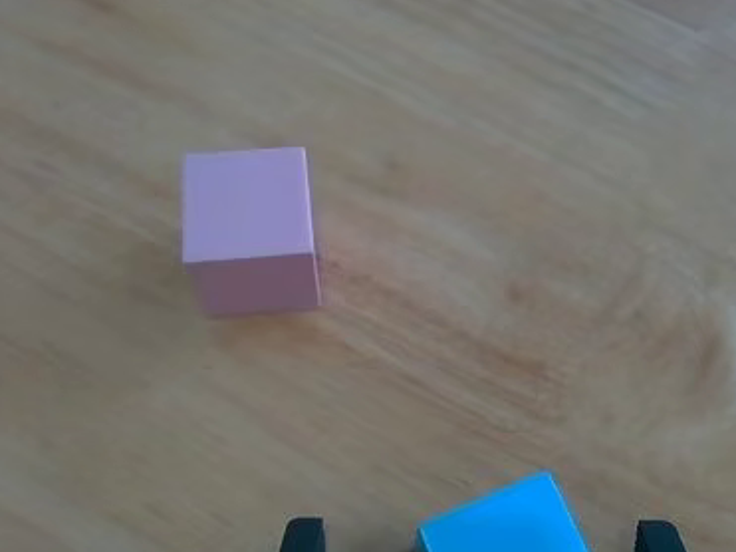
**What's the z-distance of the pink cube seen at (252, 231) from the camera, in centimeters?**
18.4 cm

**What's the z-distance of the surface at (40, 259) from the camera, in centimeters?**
21.5 cm

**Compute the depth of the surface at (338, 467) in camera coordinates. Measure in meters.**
0.188 m

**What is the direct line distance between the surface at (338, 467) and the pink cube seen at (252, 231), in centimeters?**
6.0 cm

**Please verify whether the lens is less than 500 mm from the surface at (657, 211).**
yes

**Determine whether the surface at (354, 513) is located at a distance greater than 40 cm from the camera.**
no

